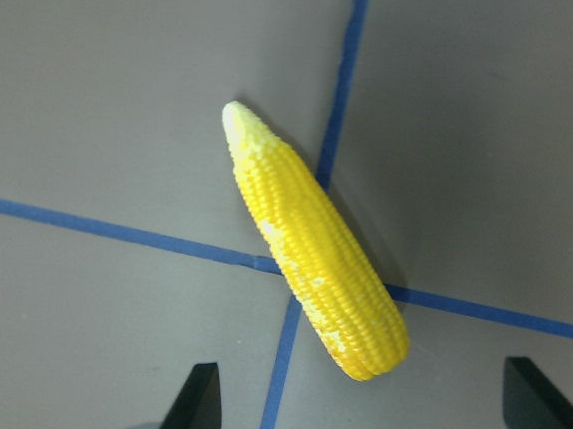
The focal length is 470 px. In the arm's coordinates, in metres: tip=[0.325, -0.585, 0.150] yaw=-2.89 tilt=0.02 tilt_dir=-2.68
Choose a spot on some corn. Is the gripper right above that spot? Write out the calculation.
Corn: pixel (351, 312)
Spot straight below the gripper: (341, 283)
Gap right in the image ≈ 0.006 m
Gap up in the image ≈ -0.017 m
Image right, in the arm's axes = (cos(yaw), sin(yaw)) = (cos(-2.89), sin(-2.89)) = (-0.969, -0.249)
Image up, in the arm's axes = (-sin(yaw), cos(yaw)) = (0.249, -0.969)
Move = gap right × image right + gap up × image up = 0.006 × (-0.969, -0.249) + (-0.017) × (0.249, -0.969) = (-0.010, 0.015) m
New position = tip + move = (0.325, -0.585) + (-0.010, 0.015) = (0.315, -0.570) m
Length of the move = √((-0.010)² + 0.015²) = 0.018 m
Lined up (within 0.02 m)? 0.018 < 0.02, so yes
